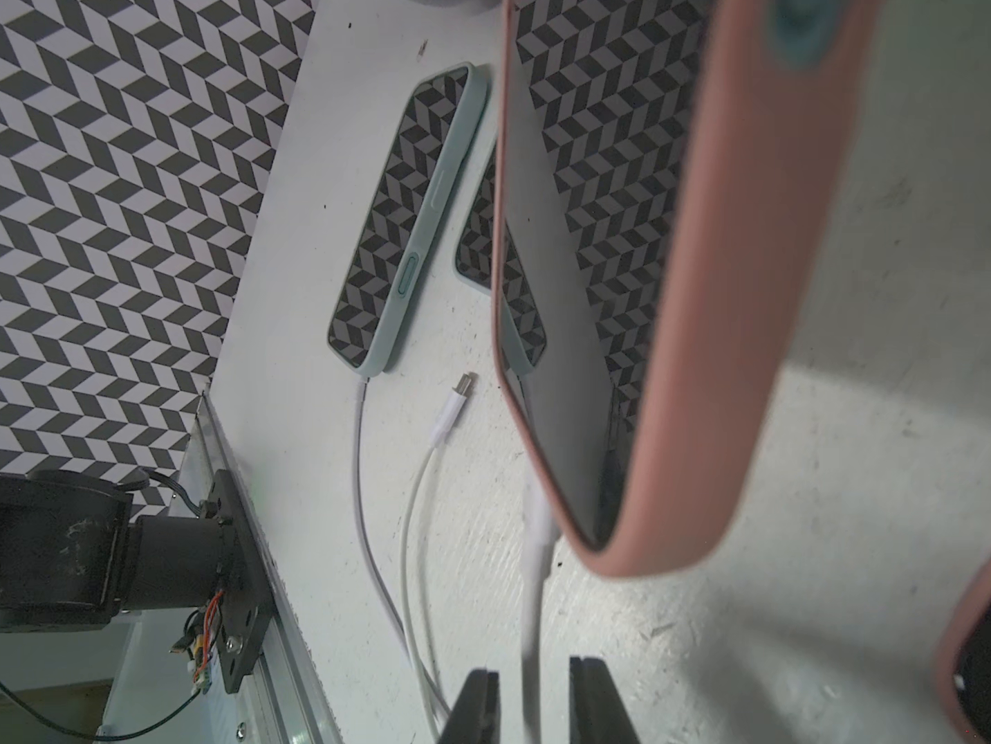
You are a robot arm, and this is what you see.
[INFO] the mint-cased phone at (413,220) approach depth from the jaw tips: 7.2 in
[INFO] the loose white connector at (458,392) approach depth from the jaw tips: 4.4 in
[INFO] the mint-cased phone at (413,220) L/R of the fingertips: left
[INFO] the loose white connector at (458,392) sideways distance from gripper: left 0.6 in
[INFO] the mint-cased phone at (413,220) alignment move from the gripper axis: left 1.6 in, up 2.5 in
